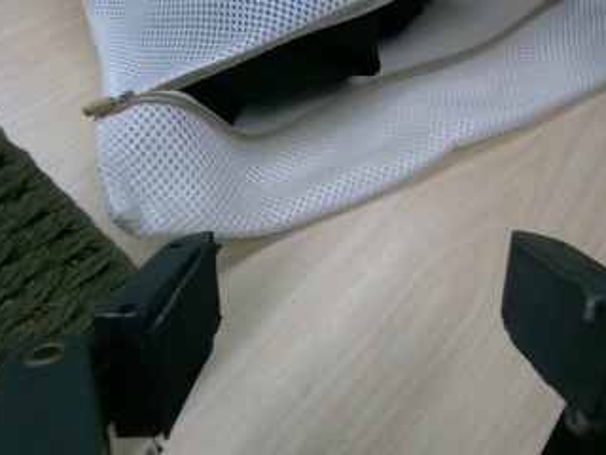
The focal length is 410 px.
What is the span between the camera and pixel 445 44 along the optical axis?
11.14 inches

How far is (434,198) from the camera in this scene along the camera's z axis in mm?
221

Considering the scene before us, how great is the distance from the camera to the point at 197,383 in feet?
0.573

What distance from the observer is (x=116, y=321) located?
0.067 m

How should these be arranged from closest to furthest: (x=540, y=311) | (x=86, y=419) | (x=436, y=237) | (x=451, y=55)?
(x=86, y=419) → (x=540, y=311) → (x=436, y=237) → (x=451, y=55)

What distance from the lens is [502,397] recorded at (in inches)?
6.22

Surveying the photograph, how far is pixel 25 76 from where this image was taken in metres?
0.325

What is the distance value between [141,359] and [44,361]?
0.54 inches

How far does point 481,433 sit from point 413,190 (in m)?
0.124

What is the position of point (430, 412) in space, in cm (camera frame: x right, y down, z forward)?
(5.0, 7.3, 15.8)

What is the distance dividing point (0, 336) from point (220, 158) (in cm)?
11.8

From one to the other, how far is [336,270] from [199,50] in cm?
13.0

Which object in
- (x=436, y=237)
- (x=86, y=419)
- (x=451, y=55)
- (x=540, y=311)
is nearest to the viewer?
(x=86, y=419)

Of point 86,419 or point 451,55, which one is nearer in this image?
point 86,419

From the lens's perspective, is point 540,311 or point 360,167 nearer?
point 540,311

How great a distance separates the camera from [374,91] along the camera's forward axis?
0.265 meters

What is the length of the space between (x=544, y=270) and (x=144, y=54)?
0.744 ft

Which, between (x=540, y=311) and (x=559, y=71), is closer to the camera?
(x=540, y=311)

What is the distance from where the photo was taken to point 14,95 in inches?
12.28

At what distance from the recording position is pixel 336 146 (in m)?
0.241

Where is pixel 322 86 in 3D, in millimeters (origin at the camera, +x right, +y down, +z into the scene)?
(13, -88, 257)

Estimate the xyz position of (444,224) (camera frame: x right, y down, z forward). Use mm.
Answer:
(74, -2, 211)

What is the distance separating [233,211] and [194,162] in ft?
0.099
